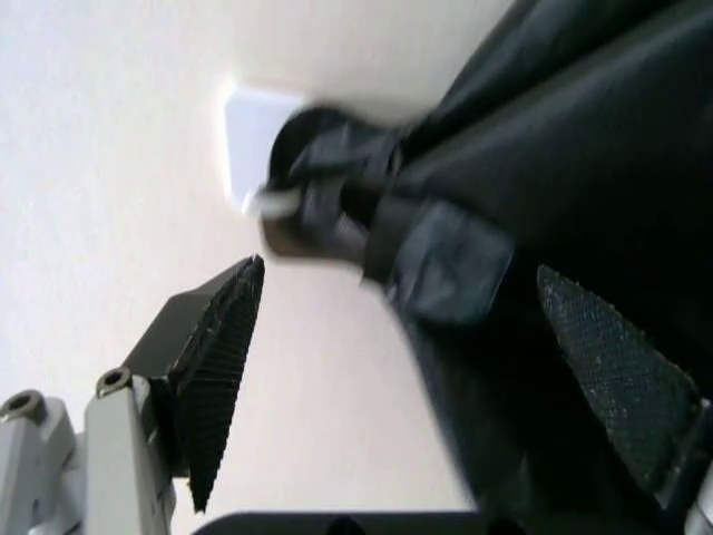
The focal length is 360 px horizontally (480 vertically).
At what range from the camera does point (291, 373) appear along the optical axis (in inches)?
9.92

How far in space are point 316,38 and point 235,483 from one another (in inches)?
11.35

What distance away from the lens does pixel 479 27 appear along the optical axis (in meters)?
0.15

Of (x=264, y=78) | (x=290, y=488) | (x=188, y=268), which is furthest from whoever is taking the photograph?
(x=290, y=488)

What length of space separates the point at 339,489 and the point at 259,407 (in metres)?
0.09

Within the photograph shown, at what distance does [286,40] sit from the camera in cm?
16.3

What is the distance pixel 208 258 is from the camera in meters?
0.22

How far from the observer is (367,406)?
25.7cm

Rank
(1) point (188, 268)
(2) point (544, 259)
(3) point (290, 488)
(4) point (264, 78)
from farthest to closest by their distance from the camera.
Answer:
1. (3) point (290, 488)
2. (1) point (188, 268)
3. (4) point (264, 78)
4. (2) point (544, 259)

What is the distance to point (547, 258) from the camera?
0.418ft

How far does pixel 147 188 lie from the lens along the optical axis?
20.8 cm

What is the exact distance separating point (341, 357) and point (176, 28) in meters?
0.17

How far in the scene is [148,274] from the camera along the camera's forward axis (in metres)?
0.24

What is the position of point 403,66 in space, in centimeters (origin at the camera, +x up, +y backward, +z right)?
(6.7, -16.1, 2.2)

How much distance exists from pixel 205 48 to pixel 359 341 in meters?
0.15

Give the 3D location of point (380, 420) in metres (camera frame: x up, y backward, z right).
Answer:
(-0.083, -0.264, 0.019)

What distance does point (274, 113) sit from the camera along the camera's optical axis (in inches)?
6.96

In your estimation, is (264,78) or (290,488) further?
(290,488)

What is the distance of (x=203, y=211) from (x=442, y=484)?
0.753 ft

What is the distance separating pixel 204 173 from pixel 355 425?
16.4cm

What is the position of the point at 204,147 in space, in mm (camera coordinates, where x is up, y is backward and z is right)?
(47, -190, -79)

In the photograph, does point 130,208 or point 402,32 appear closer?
point 402,32
